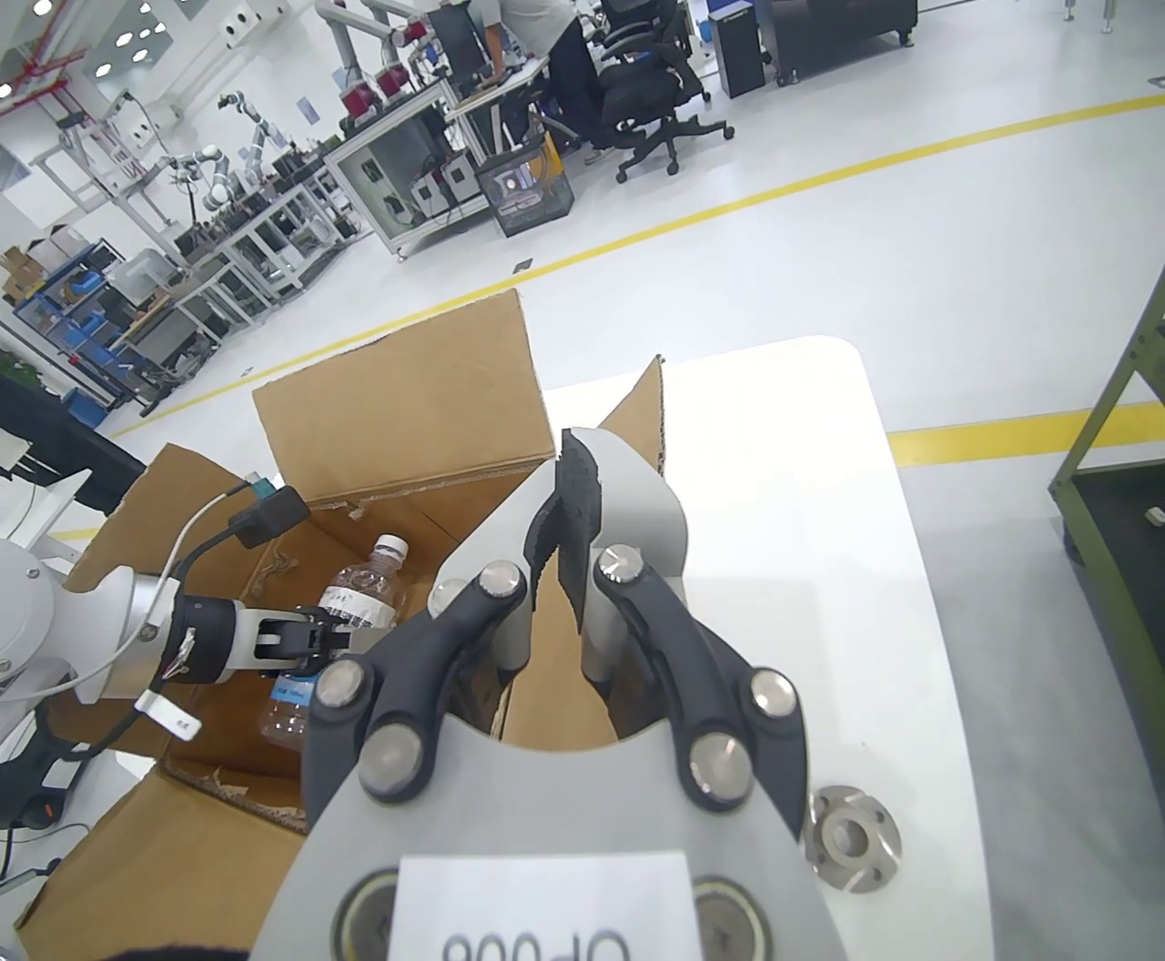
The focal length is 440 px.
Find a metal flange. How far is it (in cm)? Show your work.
Pixel: (852, 837)
Endpoints: (840, 889), (865, 794)
Apparent size = √((865 − 840)² + (889 − 794)²) = 98 px
Real size ≈ 5.5 cm
Depth = focal length × real size ÷ apparent size = 440 × 5.5 ÷ 98 = 24.7 cm
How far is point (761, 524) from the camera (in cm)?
38.3
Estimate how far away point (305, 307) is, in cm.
392.1
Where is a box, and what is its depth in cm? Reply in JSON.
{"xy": [410, 400], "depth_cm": 34.8}
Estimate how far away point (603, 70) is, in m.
2.428
